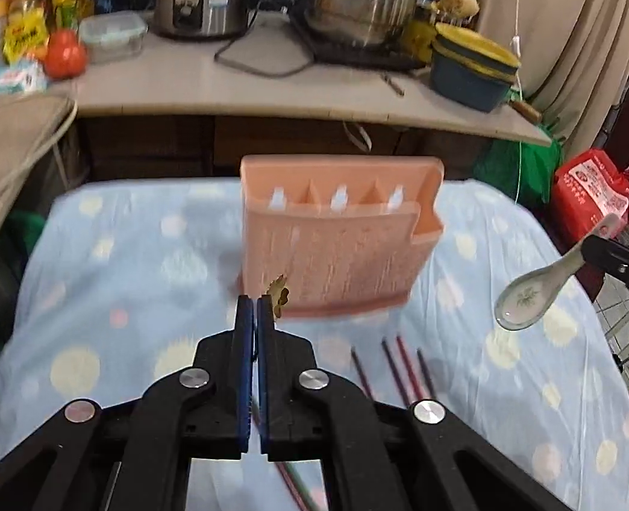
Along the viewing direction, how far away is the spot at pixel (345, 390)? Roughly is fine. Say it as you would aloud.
Three inches.
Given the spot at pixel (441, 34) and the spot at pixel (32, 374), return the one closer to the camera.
The spot at pixel (32, 374).
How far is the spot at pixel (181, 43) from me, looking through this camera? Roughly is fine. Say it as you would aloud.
Twenty-eight inches.
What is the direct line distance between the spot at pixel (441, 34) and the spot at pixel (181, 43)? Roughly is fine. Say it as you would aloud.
Twenty-four inches.
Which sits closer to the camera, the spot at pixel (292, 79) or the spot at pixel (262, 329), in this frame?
The spot at pixel (262, 329).
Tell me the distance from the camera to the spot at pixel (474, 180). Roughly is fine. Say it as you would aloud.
Thirty-nine inches.
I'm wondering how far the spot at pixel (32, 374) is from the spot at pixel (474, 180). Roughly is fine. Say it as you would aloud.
Forty-two inches.
